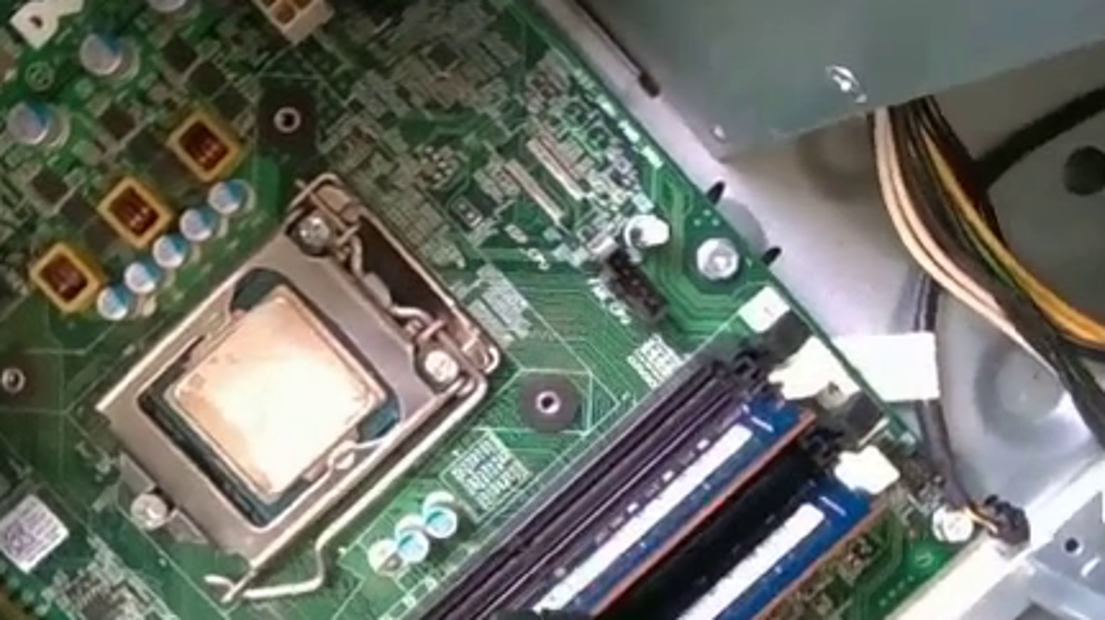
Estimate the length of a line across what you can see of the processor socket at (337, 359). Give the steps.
True span ≈ 6.9 cm
Edge pixels: (181, 521), (426, 269)
Span in the image = sqrt((426 - 181)^2 + (521 - 269)^2) = 351 px
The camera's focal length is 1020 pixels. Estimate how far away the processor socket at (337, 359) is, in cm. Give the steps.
Distance = focal length * true span / span in the image = 1020 * 6.9 / 351 = 20.1 cm
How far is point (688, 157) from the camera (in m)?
0.205
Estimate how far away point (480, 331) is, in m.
0.196
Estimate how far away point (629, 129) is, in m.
0.196
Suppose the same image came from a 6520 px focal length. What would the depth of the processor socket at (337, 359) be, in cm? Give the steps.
Distance = focal length * true span / span in the image = 6520 * 6.9 / 351 = 128.2 cm
